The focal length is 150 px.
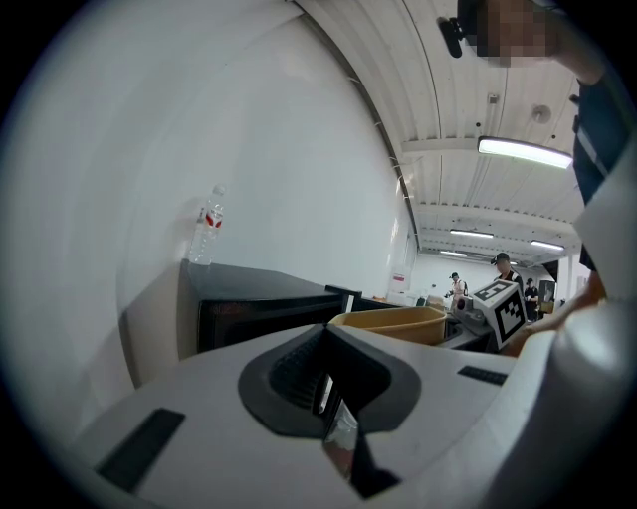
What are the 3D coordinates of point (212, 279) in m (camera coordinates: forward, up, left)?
(0.242, -0.049, 0.201)

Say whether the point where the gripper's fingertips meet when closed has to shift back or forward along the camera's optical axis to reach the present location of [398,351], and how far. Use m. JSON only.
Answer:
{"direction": "back", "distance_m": 0.048}

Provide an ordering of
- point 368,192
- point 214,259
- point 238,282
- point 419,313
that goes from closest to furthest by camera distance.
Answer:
point 419,313, point 238,282, point 214,259, point 368,192

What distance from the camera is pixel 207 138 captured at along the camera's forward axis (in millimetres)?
343

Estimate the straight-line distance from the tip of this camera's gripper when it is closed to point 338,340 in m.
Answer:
0.021

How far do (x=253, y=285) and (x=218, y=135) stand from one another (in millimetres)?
513

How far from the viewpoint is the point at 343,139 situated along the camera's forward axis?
0.903 meters

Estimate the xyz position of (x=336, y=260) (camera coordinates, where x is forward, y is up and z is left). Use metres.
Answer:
(1.027, -0.051, -0.112)

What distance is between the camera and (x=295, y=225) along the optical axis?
0.700m

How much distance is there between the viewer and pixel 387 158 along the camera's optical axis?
1689 mm

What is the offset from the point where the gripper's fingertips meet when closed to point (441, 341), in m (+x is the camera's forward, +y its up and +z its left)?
(0.028, -0.055, -0.140)

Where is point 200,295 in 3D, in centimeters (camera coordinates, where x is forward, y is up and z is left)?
(15.1, -5.2, 14.7)

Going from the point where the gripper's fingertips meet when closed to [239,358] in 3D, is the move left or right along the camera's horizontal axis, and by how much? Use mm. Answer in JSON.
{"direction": "left", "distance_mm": 47}

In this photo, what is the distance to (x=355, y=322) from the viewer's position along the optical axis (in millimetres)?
233

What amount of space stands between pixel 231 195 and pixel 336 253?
72.6 centimetres

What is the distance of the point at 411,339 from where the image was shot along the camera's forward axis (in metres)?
0.142

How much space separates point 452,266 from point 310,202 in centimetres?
547.2

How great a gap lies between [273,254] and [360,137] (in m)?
1.245

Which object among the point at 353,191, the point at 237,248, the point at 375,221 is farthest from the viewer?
the point at 375,221

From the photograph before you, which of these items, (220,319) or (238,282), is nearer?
(220,319)

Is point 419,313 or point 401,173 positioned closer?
point 419,313

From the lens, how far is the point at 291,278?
0.506 m

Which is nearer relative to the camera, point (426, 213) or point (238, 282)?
point (238, 282)

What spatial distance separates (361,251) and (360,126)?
3.714 feet

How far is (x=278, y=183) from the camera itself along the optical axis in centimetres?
59.0

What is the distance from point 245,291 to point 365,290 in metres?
1.519

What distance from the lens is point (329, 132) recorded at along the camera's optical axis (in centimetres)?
78.6
